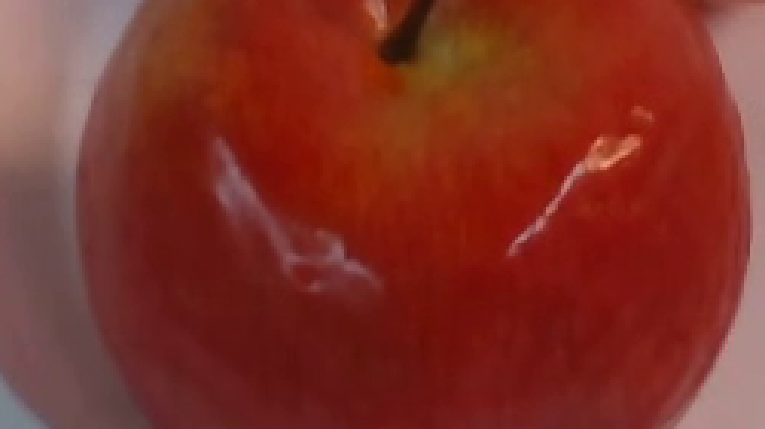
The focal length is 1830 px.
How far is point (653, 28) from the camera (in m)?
0.203
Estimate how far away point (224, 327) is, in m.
0.194
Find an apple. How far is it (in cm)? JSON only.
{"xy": [412, 187], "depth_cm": 18.8}
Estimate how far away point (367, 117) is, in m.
0.192
